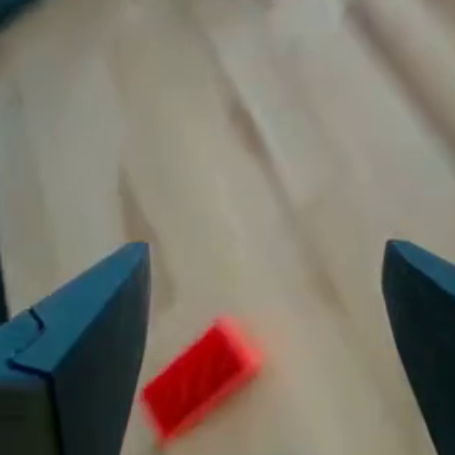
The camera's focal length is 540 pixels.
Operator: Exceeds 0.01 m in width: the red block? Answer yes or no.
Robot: Yes
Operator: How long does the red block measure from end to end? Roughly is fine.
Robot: close to 0.07 m
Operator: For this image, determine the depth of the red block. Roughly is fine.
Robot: Estimated at 0.29 m.
